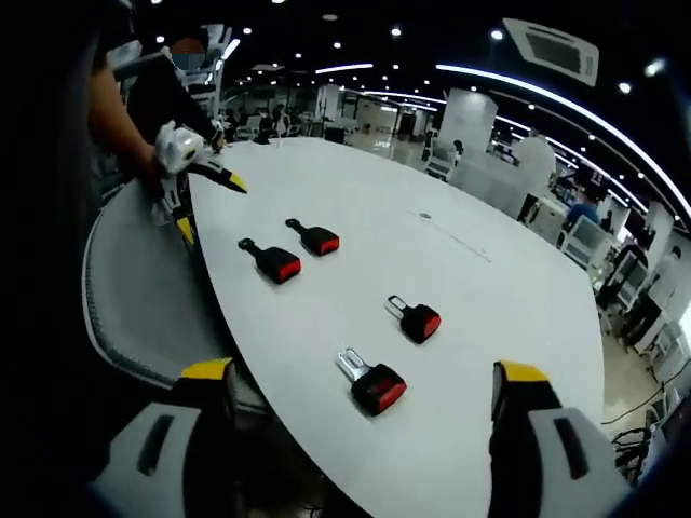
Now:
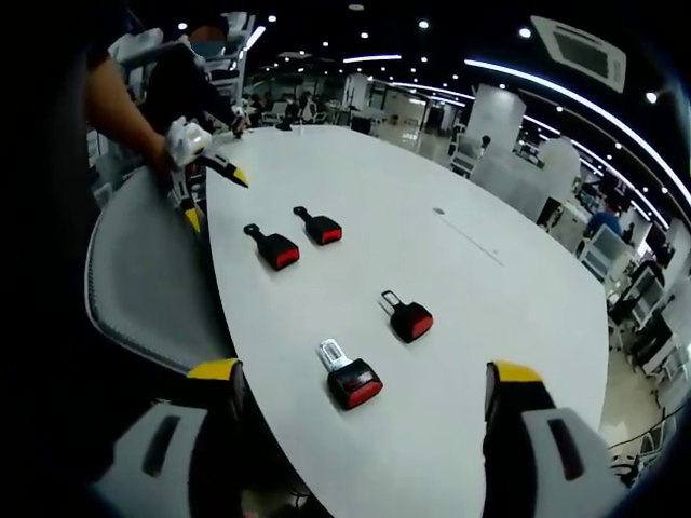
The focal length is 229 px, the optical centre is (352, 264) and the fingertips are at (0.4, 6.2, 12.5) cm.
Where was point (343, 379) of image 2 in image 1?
[370, 385]
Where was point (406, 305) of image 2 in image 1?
[413, 308]
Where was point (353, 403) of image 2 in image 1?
[382, 407]
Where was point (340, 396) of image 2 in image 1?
[368, 402]
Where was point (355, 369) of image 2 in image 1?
[379, 374]
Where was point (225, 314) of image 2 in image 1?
[231, 331]
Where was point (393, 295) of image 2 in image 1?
[399, 299]
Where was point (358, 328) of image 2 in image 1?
[370, 333]
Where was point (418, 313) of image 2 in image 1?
[426, 314]
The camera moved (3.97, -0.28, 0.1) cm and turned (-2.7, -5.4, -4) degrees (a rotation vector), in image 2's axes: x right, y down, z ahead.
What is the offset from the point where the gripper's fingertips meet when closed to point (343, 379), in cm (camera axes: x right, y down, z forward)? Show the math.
Same point in image 1: (370, 385)
Lens distortion: small
Corrected for the turn = (370, 385) rotated by (2.7, 5.4, 4) degrees = (383, 374)
Disparity in x = 383 - 343 = 40 px
Pixels from centre = 383 - 352 = 31 px
Depth = (focal length * move right - pixels from centre * move ahead) / disparity = (229 * 3.97 - 31 * 0.1) / 40 = (909.13 - 3.1) / 40 = 906.03 / 40 = 22.7 cm
Right of the camera: about -1.0 cm
Down from the camera: about 12.6 cm
Offset = (right, down, depth) - fingertips = (-1.0, 12.6, 22.7) - (0.4, 6.2, 12.5) = (-1.4, 6.4, 10.2) cm
Between the fingers? no
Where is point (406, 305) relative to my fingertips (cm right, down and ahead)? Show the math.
Same point in image 1: (413, 308)
Lens distortion: small
Corrected for the turn = (413, 308) rotated by (2.7, 5.4, 4) degrees = (433, 303)
Disparity in x = 433 - 406 = 27 px
Pixels from centre = 433 - 352 = 81 px
Depth = (focal length * move right - pixels from centre * move ahead) / disparity = (229 * 3.97 - 81 * 0.1) / 27 = (909.13 - 8.1) / 27 = 901.03 / 27 = 33.4 cm
Right of the camera: about 8.1 cm
Down from the camera: about 6.2 cm
Offset = (right, down, depth) - fingertips = (8.1, 6.2, 33.4) - (0.4, 6.2, 12.5) = (7.7, 0.0, 20.9) cm
Between the fingers? no
